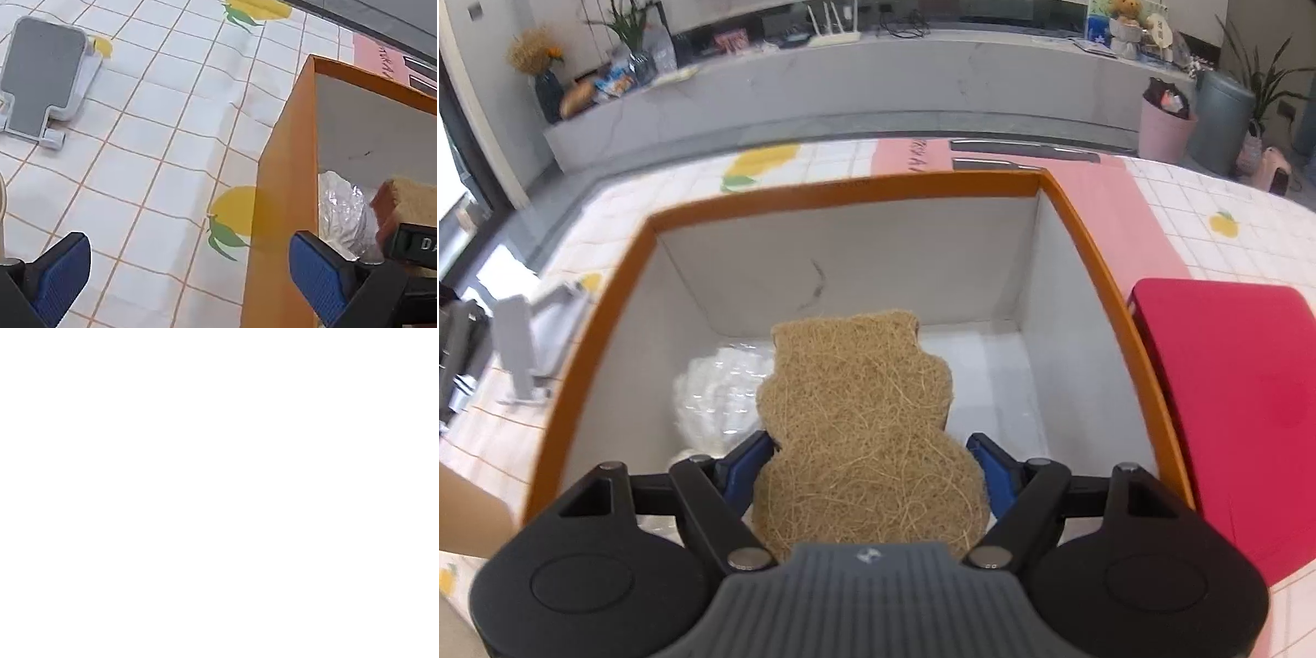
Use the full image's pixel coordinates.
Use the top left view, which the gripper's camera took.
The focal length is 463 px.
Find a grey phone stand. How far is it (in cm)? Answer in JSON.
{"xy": [49, 83], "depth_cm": 34.4}
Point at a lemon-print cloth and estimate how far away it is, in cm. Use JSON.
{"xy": [163, 64], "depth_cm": 44.9}
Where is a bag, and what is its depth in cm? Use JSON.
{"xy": [339, 213], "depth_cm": 29.2}
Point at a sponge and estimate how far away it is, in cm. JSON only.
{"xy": [423, 207], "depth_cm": 27.7}
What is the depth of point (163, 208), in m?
0.335
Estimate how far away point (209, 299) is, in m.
0.292
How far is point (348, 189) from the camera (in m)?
0.306
